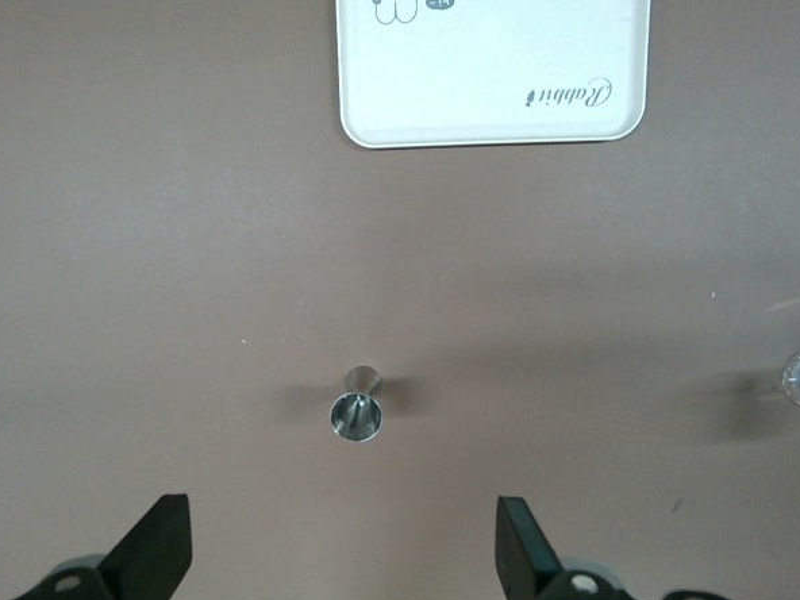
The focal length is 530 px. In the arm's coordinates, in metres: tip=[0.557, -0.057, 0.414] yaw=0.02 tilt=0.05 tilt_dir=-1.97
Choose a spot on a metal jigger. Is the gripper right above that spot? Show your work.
Metal jigger: pixel (354, 418)
Where the gripper would land: (374, 335)
Error right in the picture ~ -0.017 m
Error up in the picture ~ -0.061 m
Picture right, in the arm's axes = (cos(yaw), sin(yaw)) = (cos(0.02), sin(0.02)) = (1.000, 0.020)
Picture up, in the arm's axes = (-sin(yaw), cos(yaw)) = (-0.020, 1.000)
Move = error right * picture right + error up * picture up = -0.017 * (1.000, 0.020) + (-0.061) * (-0.020, 1.000) = (-0.016, -0.061) m
Goal = tip + move = (0.557, -0.057) + (-0.016, -0.061) = (0.541, -0.118) m
Distance to move = sqrt((-0.016)**2 + (-0.061)**2) = 0.063 m
Lined up (within 0.02 m)? 0.063 >= 0.02, so no
